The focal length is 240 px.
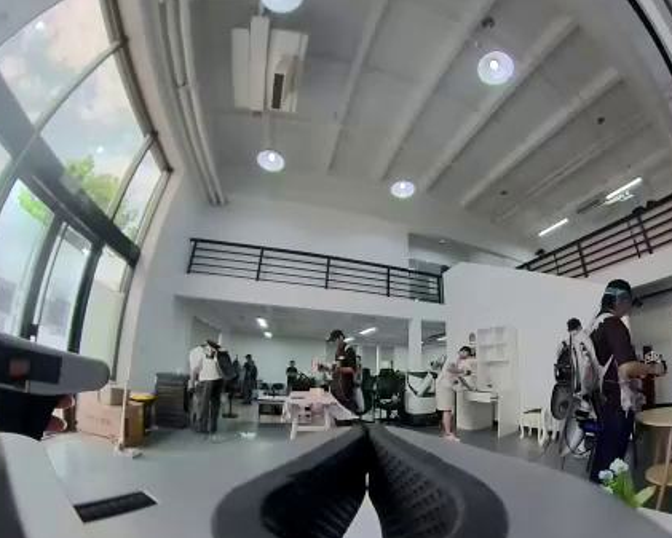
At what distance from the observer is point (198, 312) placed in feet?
19.640

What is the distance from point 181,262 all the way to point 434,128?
7.095 metres

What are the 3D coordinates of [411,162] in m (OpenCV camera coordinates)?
(2.202, -3.320, 7.030)

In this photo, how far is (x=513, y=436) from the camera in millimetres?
3106

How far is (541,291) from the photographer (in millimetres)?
3841

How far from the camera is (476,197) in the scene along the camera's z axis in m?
7.536

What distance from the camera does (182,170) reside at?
470.7 cm

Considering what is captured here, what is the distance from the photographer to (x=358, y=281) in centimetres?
654.1

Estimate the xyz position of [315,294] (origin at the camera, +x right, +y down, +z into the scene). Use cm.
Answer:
(-52.4, 63.0, 604.8)

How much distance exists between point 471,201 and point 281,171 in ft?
21.094

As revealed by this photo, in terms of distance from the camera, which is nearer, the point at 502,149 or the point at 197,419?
the point at 197,419

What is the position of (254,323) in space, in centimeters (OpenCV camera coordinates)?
(-242.9, 155.1, 695.2)

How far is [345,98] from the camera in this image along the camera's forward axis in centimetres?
505.5

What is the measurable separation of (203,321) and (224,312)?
0.867m

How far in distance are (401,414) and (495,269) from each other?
14.137 ft

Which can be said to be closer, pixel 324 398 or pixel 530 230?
pixel 324 398

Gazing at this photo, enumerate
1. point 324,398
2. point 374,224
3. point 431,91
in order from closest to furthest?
point 324,398
point 431,91
point 374,224

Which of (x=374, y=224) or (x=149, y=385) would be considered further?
(x=374, y=224)

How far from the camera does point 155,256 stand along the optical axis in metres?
4.090

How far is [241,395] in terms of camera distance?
274.94 inches

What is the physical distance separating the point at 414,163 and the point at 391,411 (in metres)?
7.158

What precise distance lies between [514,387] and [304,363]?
6327mm

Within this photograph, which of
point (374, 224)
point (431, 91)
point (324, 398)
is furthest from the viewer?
point (374, 224)
